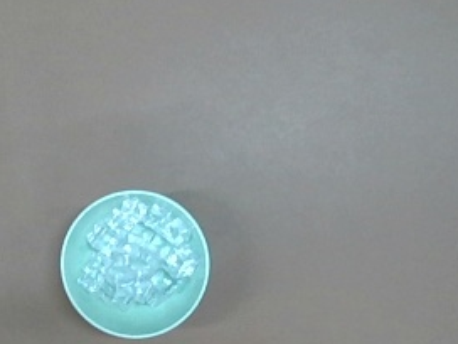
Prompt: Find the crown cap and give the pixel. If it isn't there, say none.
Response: none

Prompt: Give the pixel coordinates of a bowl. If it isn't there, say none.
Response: [137, 324]

